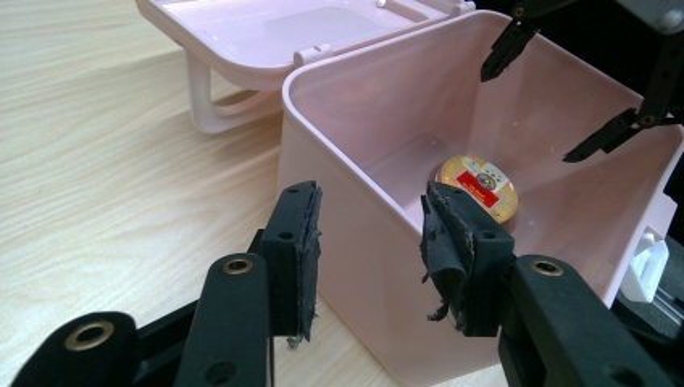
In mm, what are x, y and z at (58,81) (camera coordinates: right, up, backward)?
(-239, 95, -294)

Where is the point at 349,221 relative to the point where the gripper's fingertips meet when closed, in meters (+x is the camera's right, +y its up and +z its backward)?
(-0.007, -0.011, -0.051)

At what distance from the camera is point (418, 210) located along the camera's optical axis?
0.295 meters

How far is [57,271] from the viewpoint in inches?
8.15

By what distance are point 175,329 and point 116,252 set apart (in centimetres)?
19.1

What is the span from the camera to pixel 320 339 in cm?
21.8

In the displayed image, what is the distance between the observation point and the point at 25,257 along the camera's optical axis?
0.208m

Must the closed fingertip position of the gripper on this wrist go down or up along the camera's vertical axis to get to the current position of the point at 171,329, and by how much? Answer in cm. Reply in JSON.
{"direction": "down", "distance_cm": 2.4}

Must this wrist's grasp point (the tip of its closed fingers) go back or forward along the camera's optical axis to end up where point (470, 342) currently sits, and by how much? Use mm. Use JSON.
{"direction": "forward", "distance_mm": 26}

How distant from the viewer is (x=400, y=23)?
302 millimetres

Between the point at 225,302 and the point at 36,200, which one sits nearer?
the point at 225,302

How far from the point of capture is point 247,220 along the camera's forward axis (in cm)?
25.6

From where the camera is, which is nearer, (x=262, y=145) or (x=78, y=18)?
(x=262, y=145)

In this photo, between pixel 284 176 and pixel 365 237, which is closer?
pixel 365 237

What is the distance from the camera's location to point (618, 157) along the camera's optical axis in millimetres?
247

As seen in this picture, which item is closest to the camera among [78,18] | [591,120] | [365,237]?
[365,237]

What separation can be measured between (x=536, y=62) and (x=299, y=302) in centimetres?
27.4

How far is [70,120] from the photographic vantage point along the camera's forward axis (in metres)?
0.273

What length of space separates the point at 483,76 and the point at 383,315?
0.581 ft

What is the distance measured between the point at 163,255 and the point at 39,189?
98mm

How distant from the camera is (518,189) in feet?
1.052

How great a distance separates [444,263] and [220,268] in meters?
0.049

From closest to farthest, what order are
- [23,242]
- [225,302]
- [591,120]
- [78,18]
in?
[225,302] → [23,242] → [591,120] → [78,18]

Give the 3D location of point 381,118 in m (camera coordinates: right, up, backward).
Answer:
(0.030, 0.058, -0.269)

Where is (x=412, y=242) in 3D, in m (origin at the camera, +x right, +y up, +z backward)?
(0.025, -0.018, -0.127)

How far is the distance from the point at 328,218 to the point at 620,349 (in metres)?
0.134

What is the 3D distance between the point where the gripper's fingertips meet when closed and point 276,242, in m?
0.045
